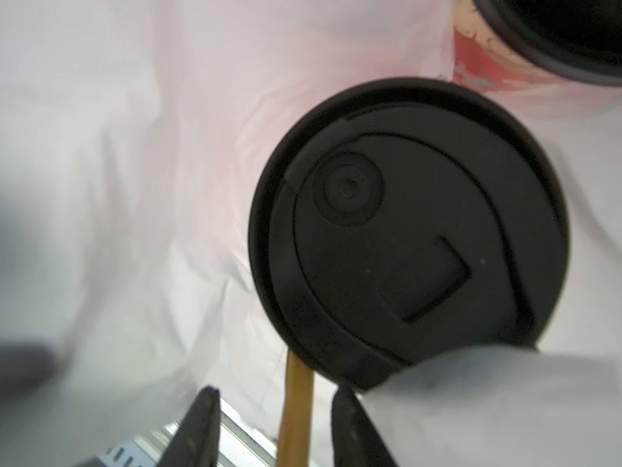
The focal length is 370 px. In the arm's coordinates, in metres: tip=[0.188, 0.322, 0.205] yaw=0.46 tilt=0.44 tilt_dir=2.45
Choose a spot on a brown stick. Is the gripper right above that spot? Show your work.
Brown stick: pixel (291, 455)
Where the gripper would land: (284, 381)
Offset right in the picture ~ 0.005 m
Offset up in the picture ~ -0.011 m
Picture right, in the arm's axes = (cos(yaw), sin(yaw)) = (cos(0.46), sin(0.46)) = (0.896, 0.444)
Picture up, in the arm's axes = (-sin(yaw), cos(yaw)) = (-0.444, 0.896)
Move = offset right * picture right + offset up * picture up = 0.005 * (0.896, 0.444) + (-0.011) * (-0.444, 0.896) = (0.009, -0.008) m
New position = tip + move = (0.188, 0.322) + (0.009, -0.008) = (0.197, 0.314) m
Distance to move = sqrt(0.009**2 + (-0.008)**2) = 0.012 m
Lined up (within 0.02 m)? 0.012 < 0.02, so yes
